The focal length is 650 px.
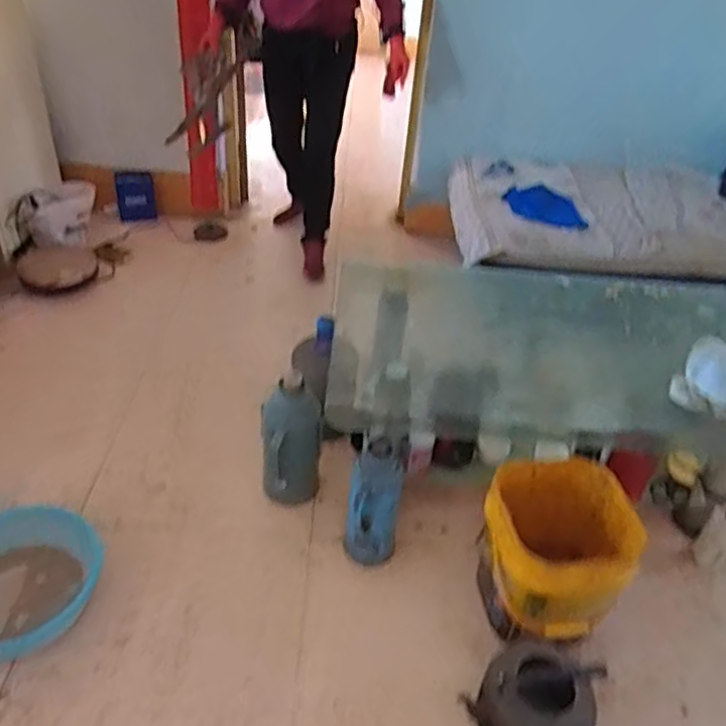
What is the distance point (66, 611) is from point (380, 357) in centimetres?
102.1

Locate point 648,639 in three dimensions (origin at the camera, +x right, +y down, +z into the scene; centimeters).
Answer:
(72.0, 69.7, 164.2)

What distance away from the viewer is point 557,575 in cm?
141.1

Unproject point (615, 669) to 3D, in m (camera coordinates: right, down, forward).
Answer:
(0.583, 0.706, 1.505)

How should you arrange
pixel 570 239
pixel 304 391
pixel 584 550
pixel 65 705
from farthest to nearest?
1. pixel 570 239
2. pixel 304 391
3. pixel 584 550
4. pixel 65 705

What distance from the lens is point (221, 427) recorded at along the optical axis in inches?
83.87

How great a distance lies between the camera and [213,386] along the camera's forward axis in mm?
2306

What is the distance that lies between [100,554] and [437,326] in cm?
109.4

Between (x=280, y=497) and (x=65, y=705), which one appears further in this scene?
(x=280, y=497)

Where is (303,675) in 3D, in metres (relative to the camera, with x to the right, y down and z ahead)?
(-0.135, 0.702, 1.468)

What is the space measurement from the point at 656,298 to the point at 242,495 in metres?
1.407

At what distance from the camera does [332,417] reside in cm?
163.1

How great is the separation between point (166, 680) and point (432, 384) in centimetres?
98.0

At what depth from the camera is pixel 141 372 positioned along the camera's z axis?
7.514ft

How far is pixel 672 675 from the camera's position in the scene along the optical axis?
5.114 feet

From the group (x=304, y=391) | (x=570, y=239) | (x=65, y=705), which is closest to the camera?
(x=65, y=705)

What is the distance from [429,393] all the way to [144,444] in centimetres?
87.8

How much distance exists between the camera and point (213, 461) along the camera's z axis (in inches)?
78.22

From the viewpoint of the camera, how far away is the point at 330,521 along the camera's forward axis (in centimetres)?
182.1

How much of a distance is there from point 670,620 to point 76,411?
6.106ft

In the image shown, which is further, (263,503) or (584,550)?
(263,503)

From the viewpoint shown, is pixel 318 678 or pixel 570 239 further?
pixel 570 239

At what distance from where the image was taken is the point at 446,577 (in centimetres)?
172.2
